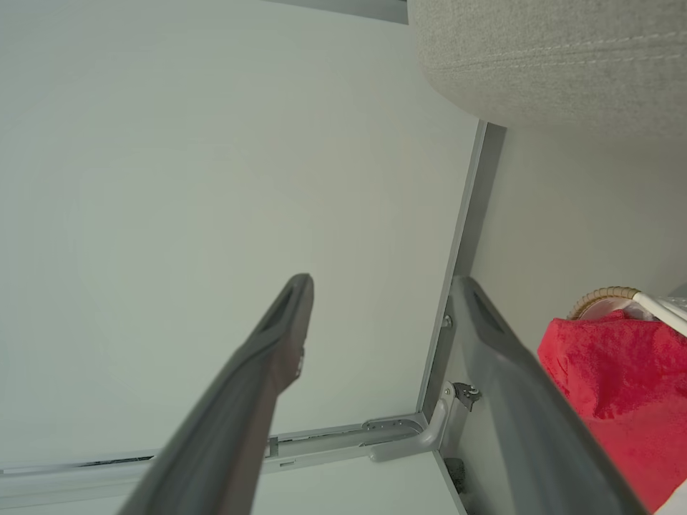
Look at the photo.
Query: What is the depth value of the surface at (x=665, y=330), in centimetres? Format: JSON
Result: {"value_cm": 30.0}
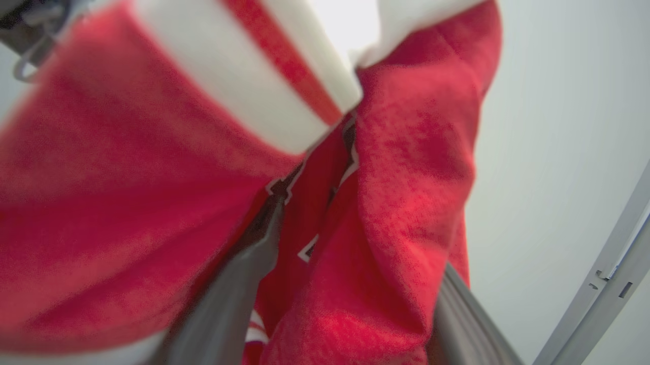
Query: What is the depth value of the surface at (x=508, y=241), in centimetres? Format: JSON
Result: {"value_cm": 51.7}
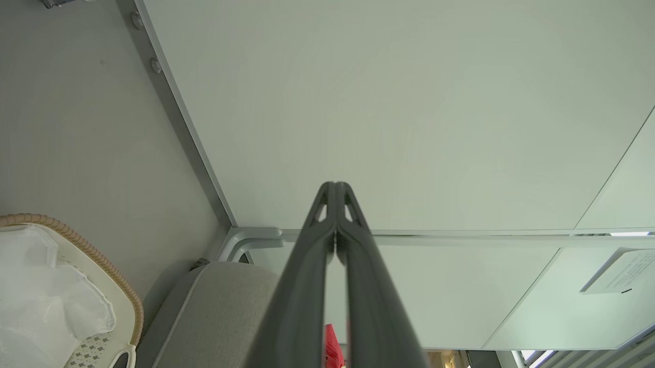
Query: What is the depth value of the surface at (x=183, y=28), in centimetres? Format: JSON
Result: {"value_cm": 53.6}
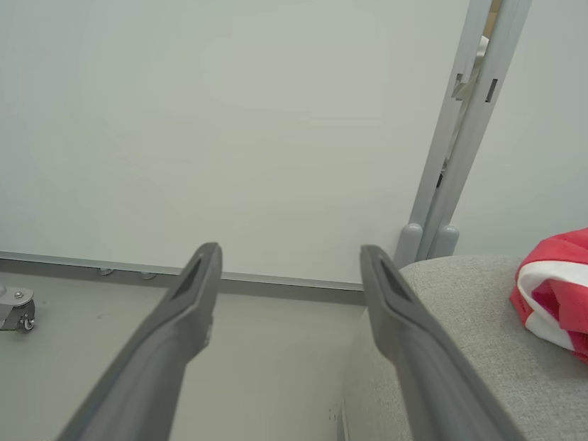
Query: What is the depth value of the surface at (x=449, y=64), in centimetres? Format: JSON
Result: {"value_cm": 56.0}
